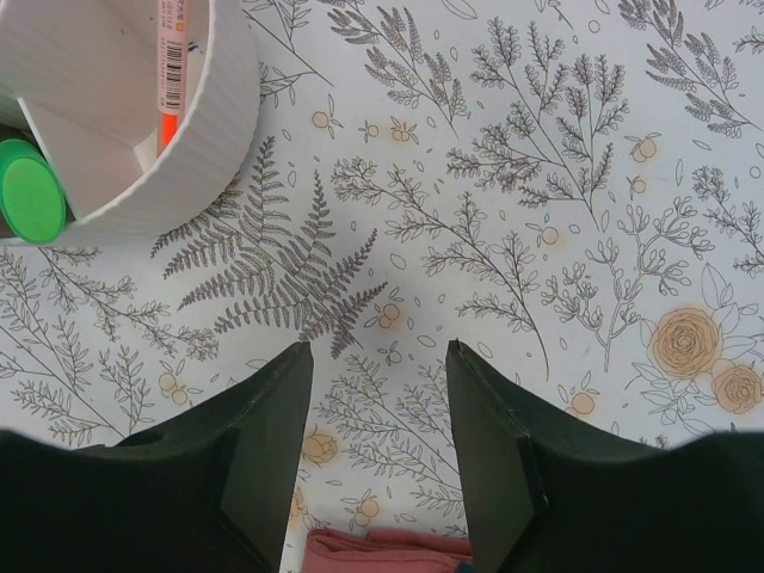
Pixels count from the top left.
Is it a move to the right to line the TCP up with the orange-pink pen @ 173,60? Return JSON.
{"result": false}
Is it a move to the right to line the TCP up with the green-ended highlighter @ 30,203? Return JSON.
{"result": false}
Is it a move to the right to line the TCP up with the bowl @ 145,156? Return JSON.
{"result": false}
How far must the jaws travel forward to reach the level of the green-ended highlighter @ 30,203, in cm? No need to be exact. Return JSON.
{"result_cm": 2}
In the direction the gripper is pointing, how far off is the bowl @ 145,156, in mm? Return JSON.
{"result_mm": 101}
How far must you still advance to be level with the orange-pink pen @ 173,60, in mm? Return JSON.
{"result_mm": 84}
